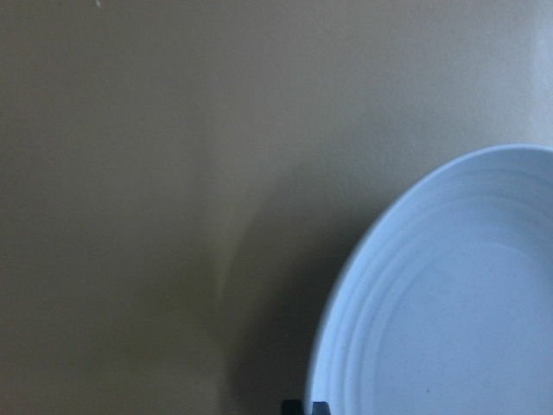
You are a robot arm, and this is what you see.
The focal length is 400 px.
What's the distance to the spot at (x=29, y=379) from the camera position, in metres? 0.148
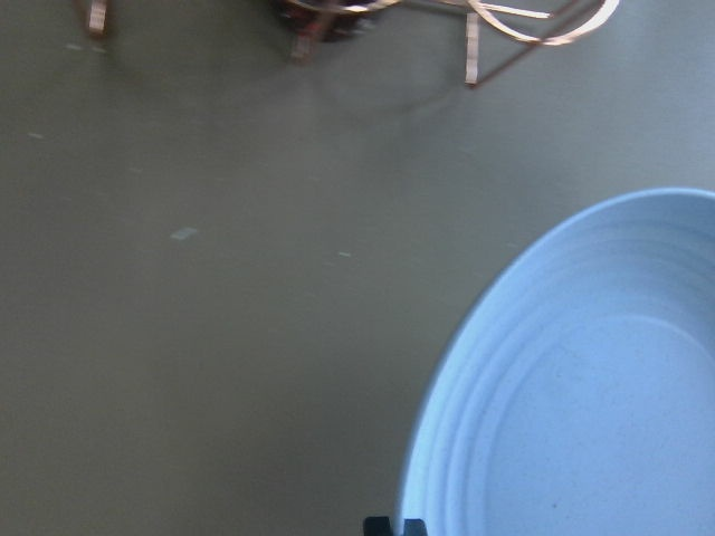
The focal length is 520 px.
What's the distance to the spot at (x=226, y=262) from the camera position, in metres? 0.284
